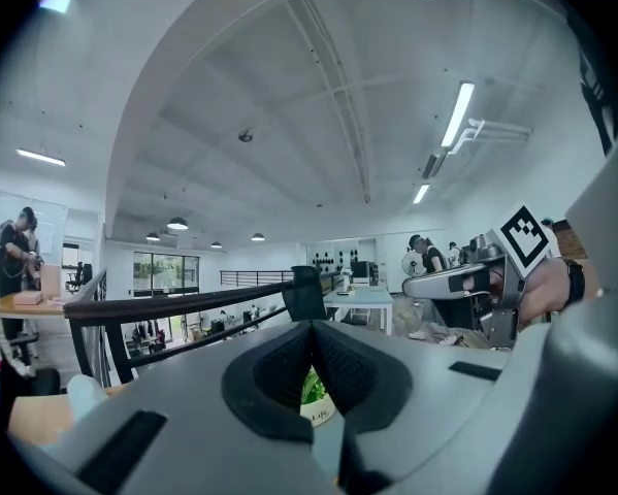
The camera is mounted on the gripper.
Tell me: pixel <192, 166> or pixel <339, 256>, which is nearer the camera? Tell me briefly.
I'd say pixel <192, 166>.
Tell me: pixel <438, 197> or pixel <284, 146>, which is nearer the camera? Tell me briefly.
I'd say pixel <284, 146>.
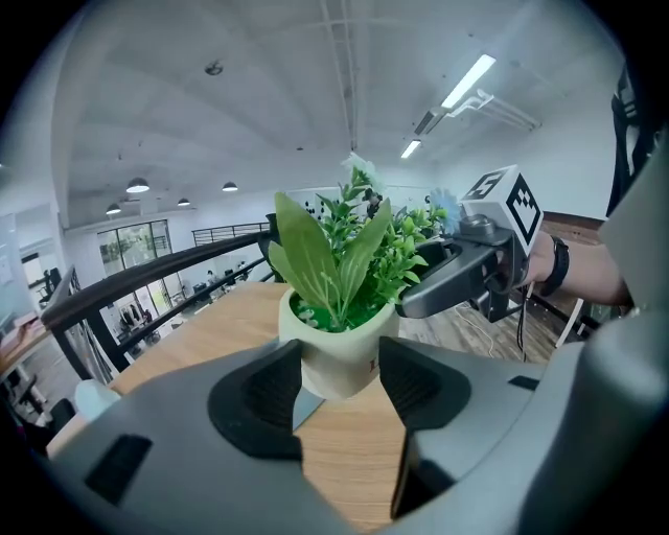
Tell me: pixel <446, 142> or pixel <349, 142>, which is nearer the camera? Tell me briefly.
I'd say pixel <446, 142>.
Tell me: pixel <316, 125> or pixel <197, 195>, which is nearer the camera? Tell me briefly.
I'd say pixel <316, 125>.
